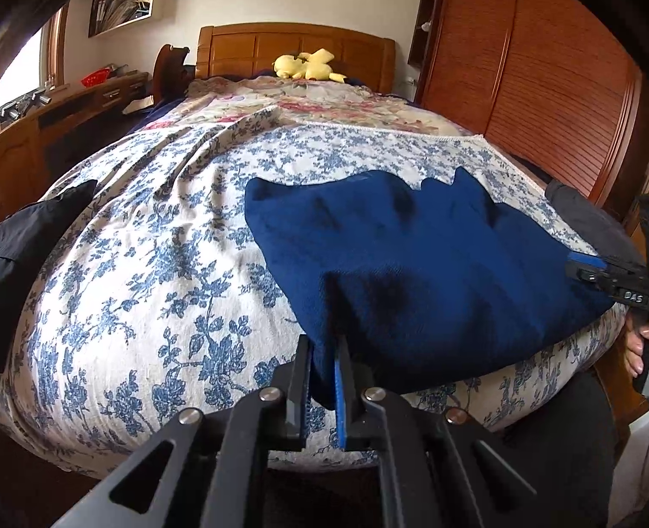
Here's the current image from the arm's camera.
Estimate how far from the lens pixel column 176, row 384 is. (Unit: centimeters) 13 centimeters
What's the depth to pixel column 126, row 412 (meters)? 0.11 meters
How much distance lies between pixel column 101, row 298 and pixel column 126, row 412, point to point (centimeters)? 11 centimeters
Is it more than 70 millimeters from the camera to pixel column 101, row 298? yes
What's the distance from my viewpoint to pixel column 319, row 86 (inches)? 52 inches
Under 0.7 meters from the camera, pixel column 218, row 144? yes
